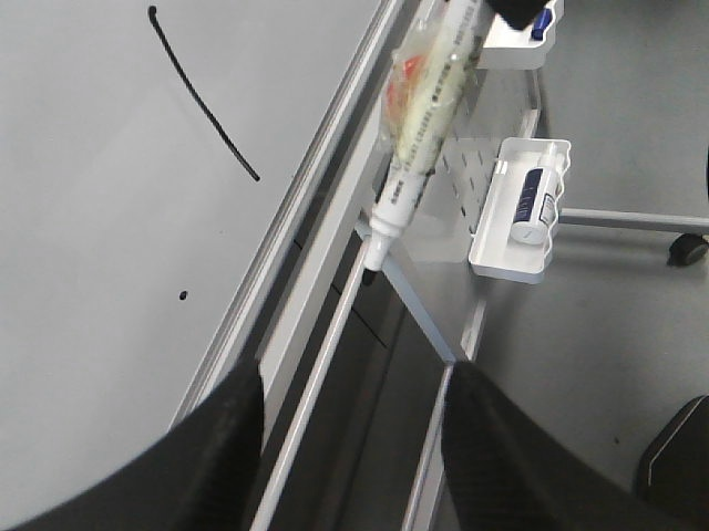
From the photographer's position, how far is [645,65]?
4.065ft

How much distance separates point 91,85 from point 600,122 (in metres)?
1.202

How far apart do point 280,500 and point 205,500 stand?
30.5cm

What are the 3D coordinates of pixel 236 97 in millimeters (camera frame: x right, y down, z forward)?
(-56, -69, 260)

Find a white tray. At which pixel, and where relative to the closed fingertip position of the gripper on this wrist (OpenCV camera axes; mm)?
[521, 211], offset (189, -69, 505)

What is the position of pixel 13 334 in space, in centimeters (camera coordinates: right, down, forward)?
(-11.2, 3.0, 18.1)

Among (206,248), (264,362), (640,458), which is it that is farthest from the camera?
(640,458)

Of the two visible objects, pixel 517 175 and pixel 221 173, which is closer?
pixel 221 173

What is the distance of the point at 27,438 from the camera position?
18.9 centimetres

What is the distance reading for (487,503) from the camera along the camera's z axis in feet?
0.289

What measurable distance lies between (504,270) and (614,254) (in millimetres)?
531

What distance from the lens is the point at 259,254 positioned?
28.7 cm

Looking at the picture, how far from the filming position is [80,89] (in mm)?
191

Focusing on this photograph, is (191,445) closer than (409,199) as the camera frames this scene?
Yes

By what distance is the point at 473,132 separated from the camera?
1.969ft

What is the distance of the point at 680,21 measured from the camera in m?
1.270

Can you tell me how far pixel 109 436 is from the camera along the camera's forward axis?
0.218m

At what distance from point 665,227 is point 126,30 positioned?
0.980m
